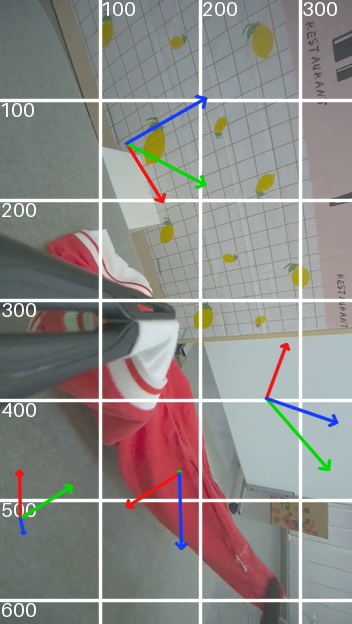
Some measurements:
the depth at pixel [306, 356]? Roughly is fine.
approximately 99 centimeters
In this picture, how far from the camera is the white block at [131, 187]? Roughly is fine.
approximately 72 centimeters
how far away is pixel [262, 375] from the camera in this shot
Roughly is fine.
approximately 111 centimeters
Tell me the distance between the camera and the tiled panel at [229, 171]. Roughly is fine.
approximately 68 centimeters
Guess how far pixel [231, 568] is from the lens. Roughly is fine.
approximately 23 centimeters
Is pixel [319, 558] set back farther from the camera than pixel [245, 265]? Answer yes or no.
yes
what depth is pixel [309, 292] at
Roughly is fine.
approximately 72 centimeters
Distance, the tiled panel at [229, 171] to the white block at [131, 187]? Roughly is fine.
approximately 29 centimeters
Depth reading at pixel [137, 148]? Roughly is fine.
approximately 76 centimeters
